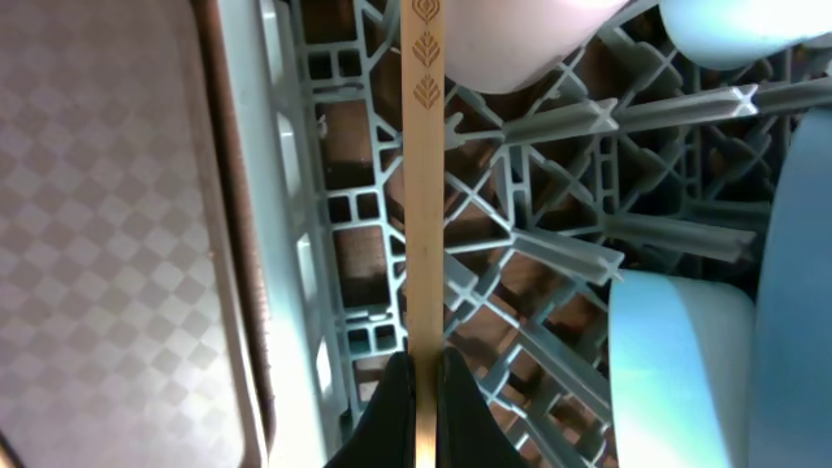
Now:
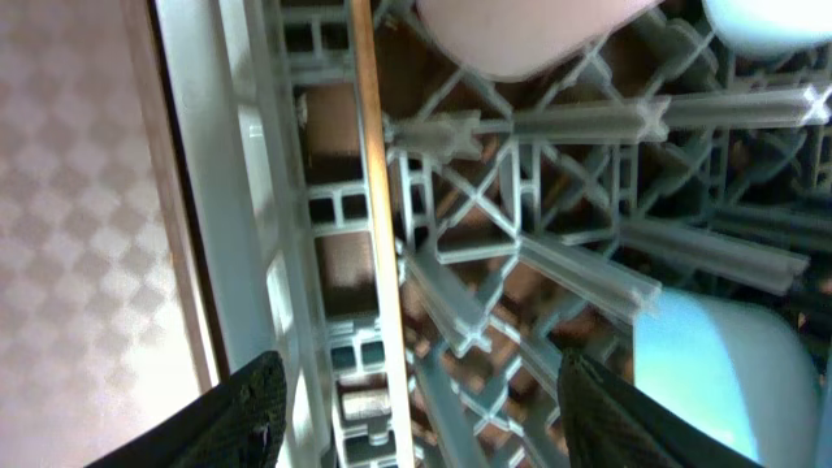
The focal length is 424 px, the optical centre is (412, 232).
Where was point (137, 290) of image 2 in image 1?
[181, 281]
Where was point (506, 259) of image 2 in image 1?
[503, 253]
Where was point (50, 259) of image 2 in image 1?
[111, 255]
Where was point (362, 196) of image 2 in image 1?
[373, 195]
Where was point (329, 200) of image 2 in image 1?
[345, 198]
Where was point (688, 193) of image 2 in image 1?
[670, 194]
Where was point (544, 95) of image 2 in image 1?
[530, 108]
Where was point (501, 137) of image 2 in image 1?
[494, 146]
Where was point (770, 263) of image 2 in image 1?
[724, 238]
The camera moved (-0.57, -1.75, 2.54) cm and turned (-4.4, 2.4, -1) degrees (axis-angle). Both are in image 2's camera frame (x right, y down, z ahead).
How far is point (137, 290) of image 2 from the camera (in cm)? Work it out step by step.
In image 1: (181, 281)
Lens distortion: small
Without the rotation = (181, 281) rotated by (4.4, -2.4, 1) degrees = (158, 245)
Disparity in y = 245 - 290 = -45 px
Pixels from centre = 245 - 232 = 13 px
Depth = (focal length * move down - pixels from centre * move ahead) / disparity = (424 * (-1.75) - 13 * 2.54) / (-45) = (-742 - 33.02) / (-45) = -775.02 / (-45) = 17.2 cm
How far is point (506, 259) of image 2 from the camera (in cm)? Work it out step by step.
In image 1: (503, 253)
Lens distortion: small
Without the rotation = (503, 253) rotated by (4.4, -2.4, 1) degrees = (484, 222)
Disparity in y = 222 - 259 = -37 px
Pixels from centre = 222 - 232 = -10 px
Depth = (focal length * move down - pixels from centre * move ahead) / disparity = (424 * (-1.75) - (-10) * 2.54) / (-37) = (-742 - (-25.4)) / (-37) = -716.6 / (-37) = 19.4 cm
